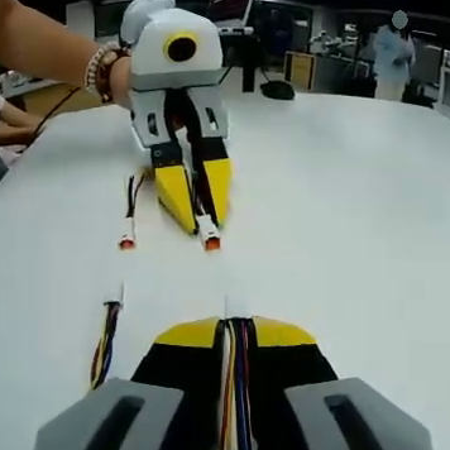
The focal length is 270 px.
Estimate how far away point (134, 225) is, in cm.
18.7
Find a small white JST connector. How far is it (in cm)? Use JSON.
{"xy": [210, 237], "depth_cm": 17.1}
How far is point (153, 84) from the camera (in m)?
0.200
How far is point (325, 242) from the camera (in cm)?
17.7
